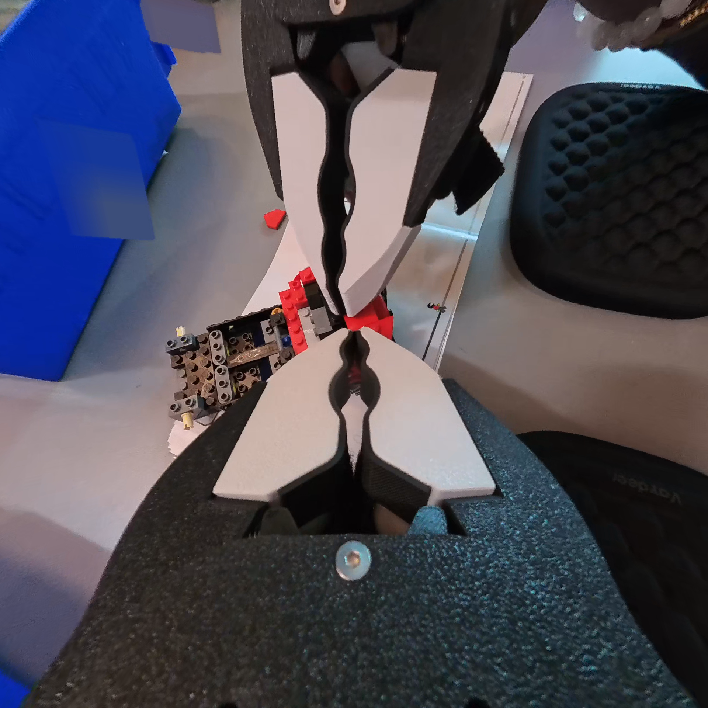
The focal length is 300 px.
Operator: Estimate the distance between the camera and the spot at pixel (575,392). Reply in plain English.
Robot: The depth is 15.6cm.
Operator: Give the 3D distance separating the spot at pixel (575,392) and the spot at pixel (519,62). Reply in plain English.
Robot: Estimated: 29.9cm.
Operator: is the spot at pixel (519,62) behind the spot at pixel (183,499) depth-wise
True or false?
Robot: True.
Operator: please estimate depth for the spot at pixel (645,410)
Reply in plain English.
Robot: I'd say 15.0cm.
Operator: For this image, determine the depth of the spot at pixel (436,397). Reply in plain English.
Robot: The depth is 8.9cm.
